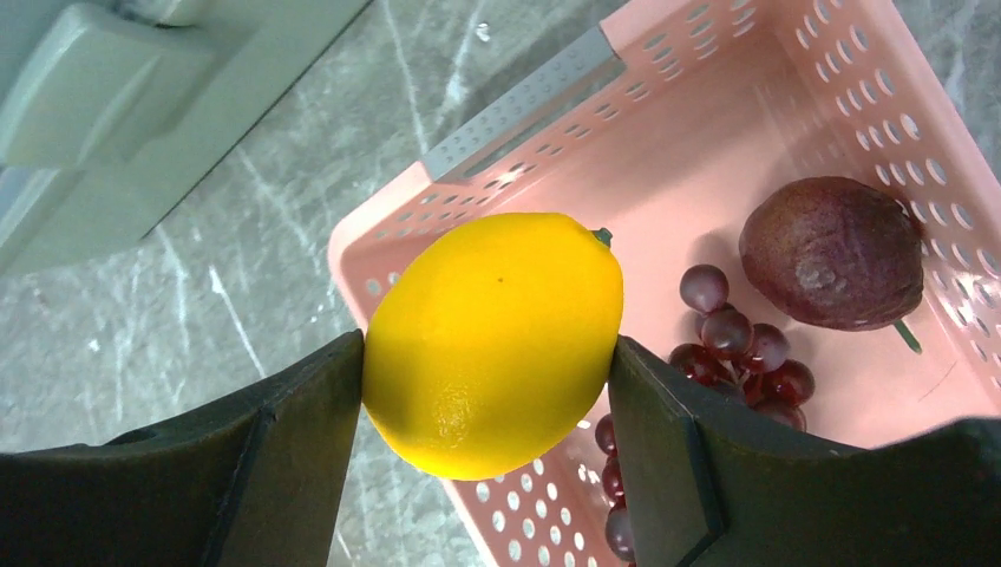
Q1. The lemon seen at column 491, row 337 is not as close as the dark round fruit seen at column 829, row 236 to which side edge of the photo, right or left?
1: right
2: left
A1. 1

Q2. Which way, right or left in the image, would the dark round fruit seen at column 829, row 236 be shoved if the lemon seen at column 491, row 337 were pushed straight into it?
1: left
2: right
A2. 2

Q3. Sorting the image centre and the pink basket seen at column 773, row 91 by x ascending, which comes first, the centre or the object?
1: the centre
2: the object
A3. 1

